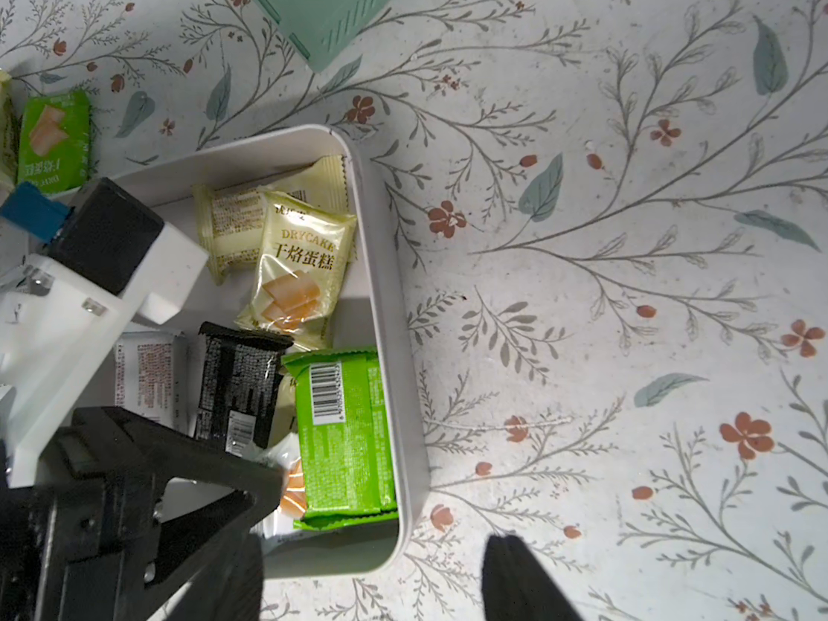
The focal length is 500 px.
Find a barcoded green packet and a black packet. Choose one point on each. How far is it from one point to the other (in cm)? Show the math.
Barcoded green packet: at (347, 433), depth ≈ 23.3 cm
Black packet: at (236, 390), depth ≈ 27.0 cm
Gap in the image plane ≈ 6.3 cm
Depth gap = 27.0 - 23.3 = 3.7 cm
Straight-line distance = √(gap in the image plane² + depth gap²) = √(6.3² + 3.7²) = 7.3 cm
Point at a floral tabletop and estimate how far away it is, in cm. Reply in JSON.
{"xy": [768, 226], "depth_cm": 22.6}
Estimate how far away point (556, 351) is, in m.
0.246
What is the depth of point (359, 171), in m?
0.225
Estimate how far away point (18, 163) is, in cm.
33.3
